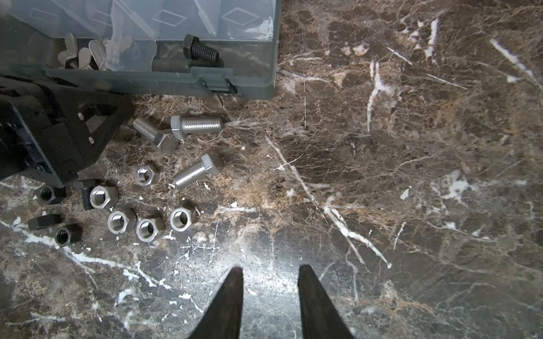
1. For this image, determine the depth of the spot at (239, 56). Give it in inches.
From where the picture was taken, the spot at (239, 56) is about 8.5 in away.
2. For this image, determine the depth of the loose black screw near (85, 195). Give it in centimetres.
Measured from the camera, the loose black screw near (85, 195) is 21.4 cm away.
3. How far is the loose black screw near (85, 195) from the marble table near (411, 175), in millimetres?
The 3D distance between the loose black screw near (85, 195) and the marble table near (411, 175) comes to 349 mm.
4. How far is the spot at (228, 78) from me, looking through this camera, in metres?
The spot at (228, 78) has a depth from the camera of 0.169 m.
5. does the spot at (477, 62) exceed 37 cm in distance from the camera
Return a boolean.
false
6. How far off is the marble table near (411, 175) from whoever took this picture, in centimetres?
Relative to the camera, the marble table near (411, 175) sits at a depth of 19.0 cm.
